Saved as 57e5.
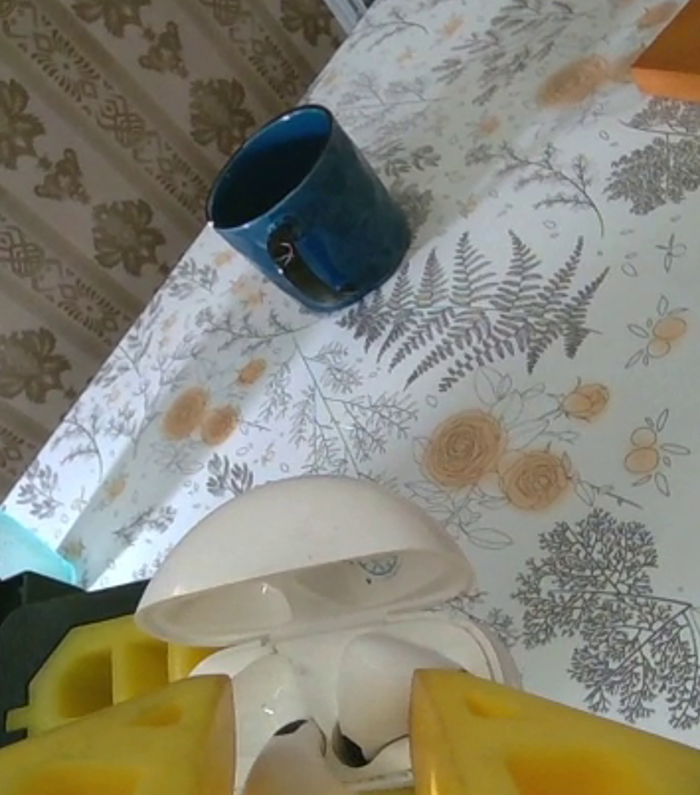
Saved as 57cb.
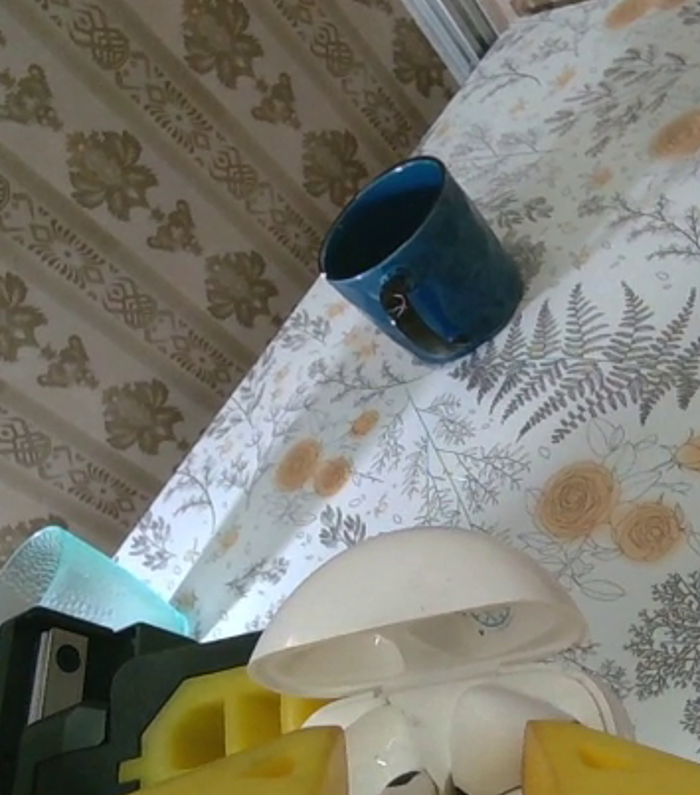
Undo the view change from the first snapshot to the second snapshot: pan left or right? Right
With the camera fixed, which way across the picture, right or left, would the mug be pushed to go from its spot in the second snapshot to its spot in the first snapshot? Left
